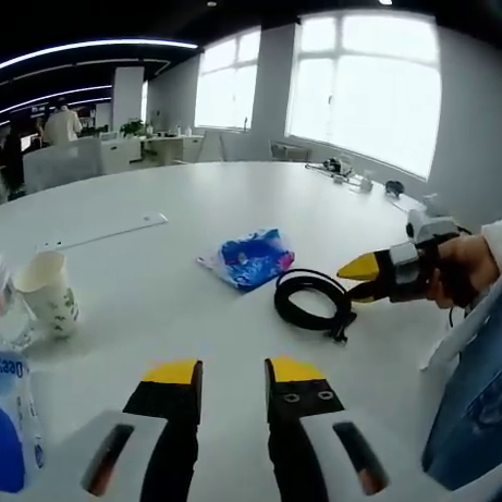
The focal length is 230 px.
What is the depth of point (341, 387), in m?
0.19
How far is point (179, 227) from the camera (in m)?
0.45
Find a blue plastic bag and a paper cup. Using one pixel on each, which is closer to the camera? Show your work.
Blue plastic bag: at (249, 259), depth ~ 35.1 cm
Paper cup: at (49, 297), depth ~ 16.5 cm
Comparison: 16.5 < 35.1
Closer to the camera: paper cup
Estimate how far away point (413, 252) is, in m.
0.21
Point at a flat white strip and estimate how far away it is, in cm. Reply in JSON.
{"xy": [105, 235], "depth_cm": 39.8}
